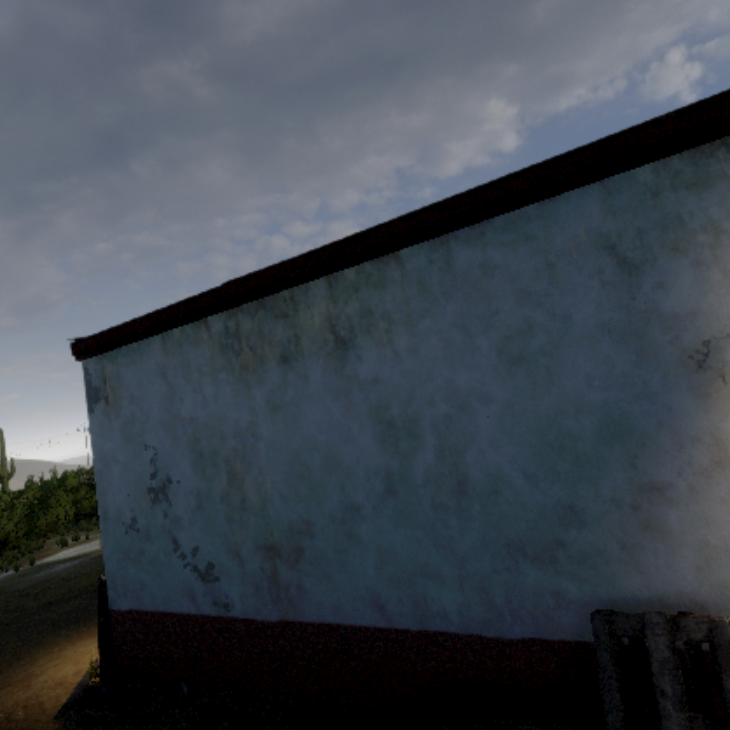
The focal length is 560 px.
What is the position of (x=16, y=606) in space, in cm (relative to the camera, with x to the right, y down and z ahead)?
(-821, 564, 1372)

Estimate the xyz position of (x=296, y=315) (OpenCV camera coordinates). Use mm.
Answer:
(-683, -499, 5467)

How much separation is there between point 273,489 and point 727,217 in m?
4.49

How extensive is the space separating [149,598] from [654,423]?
19.5 feet

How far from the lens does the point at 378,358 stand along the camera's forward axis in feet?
16.3

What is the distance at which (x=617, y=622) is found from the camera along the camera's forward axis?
3893 millimetres

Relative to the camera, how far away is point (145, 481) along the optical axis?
685cm

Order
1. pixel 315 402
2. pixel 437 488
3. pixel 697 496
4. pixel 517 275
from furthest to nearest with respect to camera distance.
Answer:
1. pixel 315 402
2. pixel 437 488
3. pixel 517 275
4. pixel 697 496

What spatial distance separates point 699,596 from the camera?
3734 millimetres

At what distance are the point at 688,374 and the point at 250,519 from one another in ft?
14.0

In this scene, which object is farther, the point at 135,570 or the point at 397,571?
the point at 135,570

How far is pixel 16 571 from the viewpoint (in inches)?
771

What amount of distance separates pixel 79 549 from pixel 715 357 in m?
23.7

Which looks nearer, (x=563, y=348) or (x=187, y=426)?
(x=563, y=348)

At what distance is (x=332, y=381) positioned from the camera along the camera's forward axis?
5261 millimetres

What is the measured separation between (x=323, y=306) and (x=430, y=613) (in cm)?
280

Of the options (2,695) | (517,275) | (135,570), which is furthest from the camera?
(2,695)

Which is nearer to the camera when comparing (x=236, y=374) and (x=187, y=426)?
(x=236, y=374)

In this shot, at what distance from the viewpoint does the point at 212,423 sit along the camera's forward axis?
6181 millimetres

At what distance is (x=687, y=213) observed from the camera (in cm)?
360

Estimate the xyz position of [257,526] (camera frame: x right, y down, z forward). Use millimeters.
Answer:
(-1100, 1627, 5866)

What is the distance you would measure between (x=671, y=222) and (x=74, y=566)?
63.7ft

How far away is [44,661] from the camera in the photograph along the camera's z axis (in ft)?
28.5
